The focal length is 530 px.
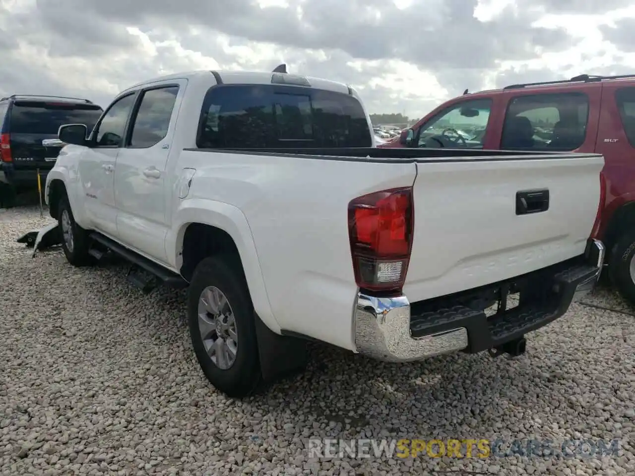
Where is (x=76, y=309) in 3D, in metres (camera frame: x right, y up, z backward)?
(-2.15, -0.63, -4.69)

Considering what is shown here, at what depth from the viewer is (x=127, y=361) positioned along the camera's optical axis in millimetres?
3693

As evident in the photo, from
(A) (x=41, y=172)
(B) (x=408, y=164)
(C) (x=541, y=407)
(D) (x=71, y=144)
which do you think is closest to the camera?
(B) (x=408, y=164)

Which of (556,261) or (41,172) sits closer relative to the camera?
(556,261)

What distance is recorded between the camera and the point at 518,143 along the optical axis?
535cm

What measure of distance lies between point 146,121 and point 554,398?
347 cm

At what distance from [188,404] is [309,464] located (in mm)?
918

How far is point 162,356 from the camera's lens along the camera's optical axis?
149 inches

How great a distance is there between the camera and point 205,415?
3.02 metres

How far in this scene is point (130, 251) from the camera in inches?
180

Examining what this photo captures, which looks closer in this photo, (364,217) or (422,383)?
(364,217)

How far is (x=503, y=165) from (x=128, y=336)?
3073 millimetres

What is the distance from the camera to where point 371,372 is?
3486mm

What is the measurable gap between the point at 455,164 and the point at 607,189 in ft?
10.3

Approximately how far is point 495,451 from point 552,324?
197cm

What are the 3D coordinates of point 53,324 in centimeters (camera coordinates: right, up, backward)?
(-219, -71, -437)

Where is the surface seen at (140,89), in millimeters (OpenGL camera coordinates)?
(-1444, 1213, -4297)

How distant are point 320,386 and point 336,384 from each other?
10cm

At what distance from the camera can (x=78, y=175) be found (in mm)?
5320

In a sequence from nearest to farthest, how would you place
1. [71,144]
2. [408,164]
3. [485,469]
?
[408,164] → [485,469] → [71,144]

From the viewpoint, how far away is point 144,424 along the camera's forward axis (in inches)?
116

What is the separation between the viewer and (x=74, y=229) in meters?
5.70
